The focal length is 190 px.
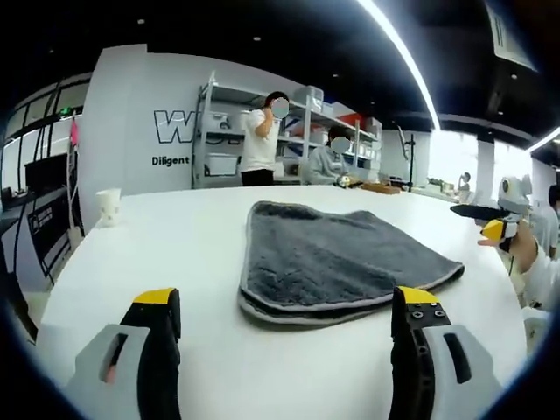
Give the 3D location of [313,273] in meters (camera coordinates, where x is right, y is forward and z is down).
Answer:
(0.036, 0.209, 0.077)

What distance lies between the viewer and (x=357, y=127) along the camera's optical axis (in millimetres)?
3440

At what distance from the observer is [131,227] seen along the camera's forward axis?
31.7 cm

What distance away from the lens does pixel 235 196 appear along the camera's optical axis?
74.0 centimetres

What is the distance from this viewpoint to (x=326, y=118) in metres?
3.007

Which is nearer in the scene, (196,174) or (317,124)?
(196,174)

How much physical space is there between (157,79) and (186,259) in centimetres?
279.3

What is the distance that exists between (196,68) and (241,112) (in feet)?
3.966

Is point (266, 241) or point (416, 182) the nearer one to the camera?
point (266, 241)

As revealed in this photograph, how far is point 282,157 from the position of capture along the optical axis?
3090 millimetres

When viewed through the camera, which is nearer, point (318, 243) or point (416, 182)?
point (318, 243)

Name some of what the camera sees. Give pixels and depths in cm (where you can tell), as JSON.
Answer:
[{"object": "white table", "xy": [175, 254], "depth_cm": 25.1}, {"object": "paper cup", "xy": [108, 206]}]

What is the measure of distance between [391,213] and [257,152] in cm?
140.4

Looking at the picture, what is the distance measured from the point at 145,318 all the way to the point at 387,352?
18.1 cm

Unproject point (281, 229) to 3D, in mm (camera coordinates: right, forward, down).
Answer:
(-4, 347, 38)

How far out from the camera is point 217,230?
1.203 feet

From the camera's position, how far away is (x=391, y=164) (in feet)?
17.942

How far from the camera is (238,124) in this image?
6.612 feet
